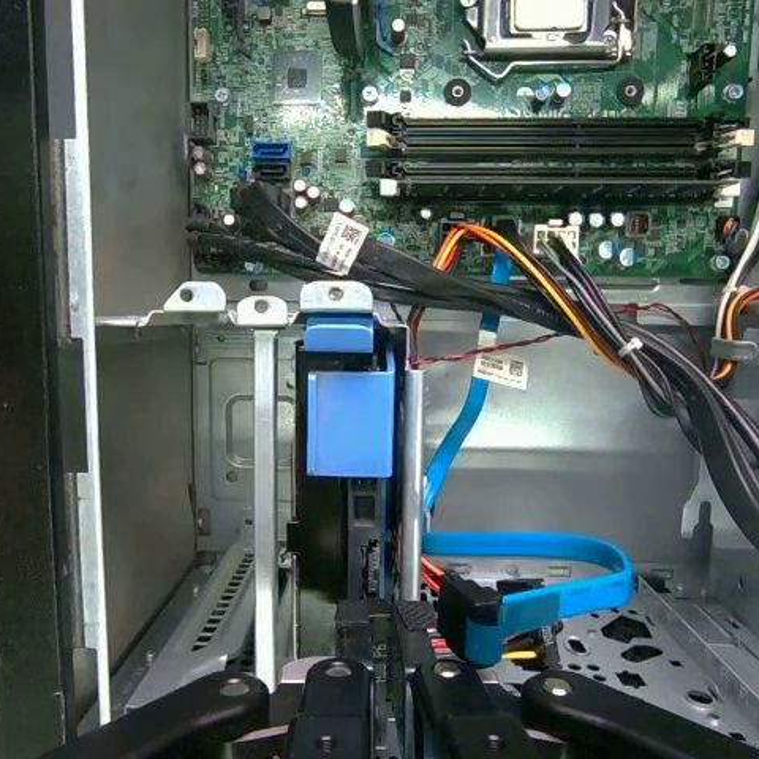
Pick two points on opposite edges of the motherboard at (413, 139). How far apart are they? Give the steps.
True span ≈ 23.9 cm
Endpoints: (188, 139), (750, 139)
Span in pixels = 750 − 188 = 562 px
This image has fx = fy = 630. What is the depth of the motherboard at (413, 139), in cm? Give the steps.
Depth = focal length × true span / span in pixels = 630 × 23.9 / 562 = 26.8 cm
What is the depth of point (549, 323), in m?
0.24
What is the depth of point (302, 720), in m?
0.10
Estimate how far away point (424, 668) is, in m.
0.12
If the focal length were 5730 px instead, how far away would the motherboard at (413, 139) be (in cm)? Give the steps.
Depth = focal length × true span / span in pixels = 5730 × 23.9 / 562 = 243.7 cm
